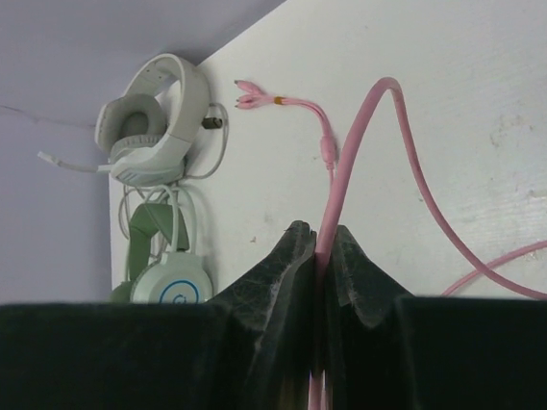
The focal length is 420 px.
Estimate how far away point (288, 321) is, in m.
0.071
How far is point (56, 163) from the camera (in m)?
0.594
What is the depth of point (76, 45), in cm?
57.9
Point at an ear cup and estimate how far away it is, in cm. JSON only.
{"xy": [133, 116], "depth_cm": 64.6}
